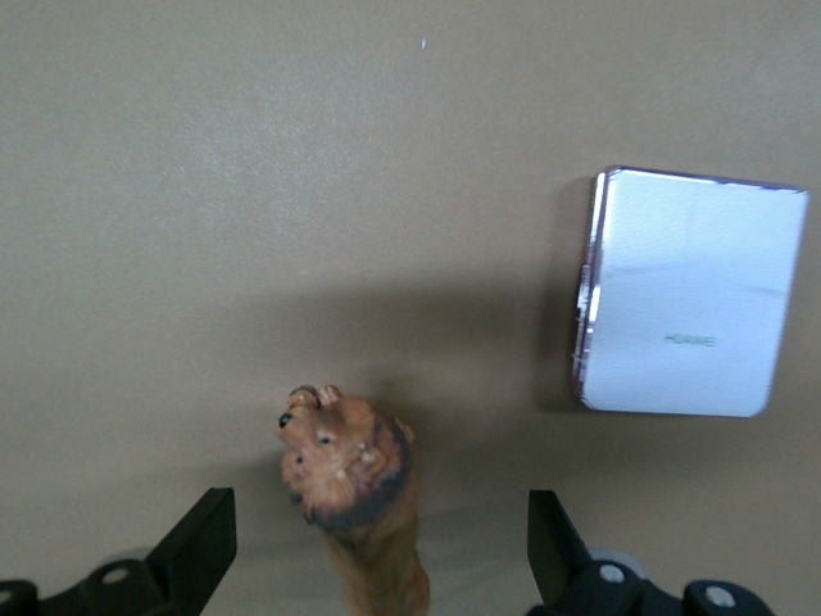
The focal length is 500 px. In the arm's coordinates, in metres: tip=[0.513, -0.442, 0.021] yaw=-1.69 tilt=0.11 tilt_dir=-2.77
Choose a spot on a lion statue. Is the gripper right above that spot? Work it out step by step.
Lion statue: pixel (354, 487)
Where the gripper would land: (383, 501)
Error right in the picture ~ -0.006 m
Error up in the picture ~ 0.027 m
Picture right, in the arm's axes = (cos(yaw), sin(yaw)) = (cos(-1.69), sin(-1.69)) = (-0.119, -0.993)
Picture up, in the arm's axes = (-sin(yaw), cos(yaw)) = (0.993, -0.119)
Move = error right * picture right + error up * picture up = -0.006 * (-0.119, -0.993) + 0.027 * (0.993, -0.119) = (0.028, 0.003) m
Goal = tip + move = (0.513, -0.442) + (0.028, 0.003) = (0.541, -0.439) m
Distance to move = sqrt(0.028**2 + 0.003**2) = 0.028 m
Lined up (within 0.02 m)? 0.028 >= 0.02, so no
